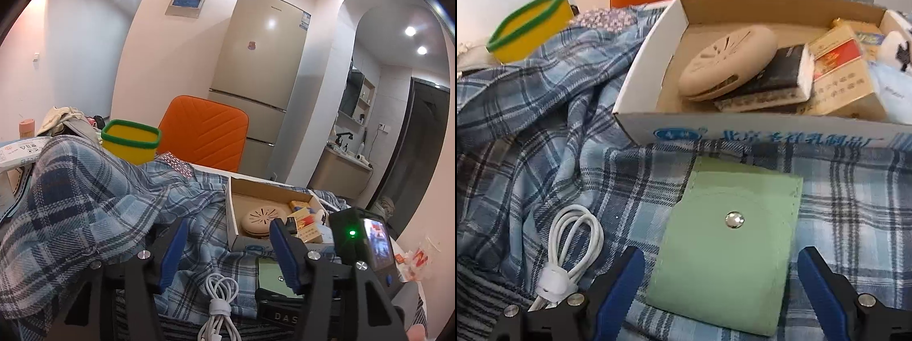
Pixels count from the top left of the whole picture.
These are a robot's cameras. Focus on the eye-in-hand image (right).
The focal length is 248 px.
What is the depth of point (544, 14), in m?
0.198
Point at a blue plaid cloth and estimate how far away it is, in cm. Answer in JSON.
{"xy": [902, 234], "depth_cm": 12.3}
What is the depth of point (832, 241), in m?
0.129
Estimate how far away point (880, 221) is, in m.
0.130
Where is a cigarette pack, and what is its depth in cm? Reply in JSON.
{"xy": [842, 77], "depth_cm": 12.6}
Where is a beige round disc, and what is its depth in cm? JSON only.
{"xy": [729, 61], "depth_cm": 13.9}
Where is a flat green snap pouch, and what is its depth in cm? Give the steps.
Location: (733, 242)
Opposite edges: (663, 229), (791, 258)
Span in the image = √((791 − 663)² + (258 − 229)²) = 131 px
Actual span ≈ 7.4 cm
Depth = focal length × actual span ÷ span in the image = 248 × 7.4 ÷ 131 = 14.0 cm
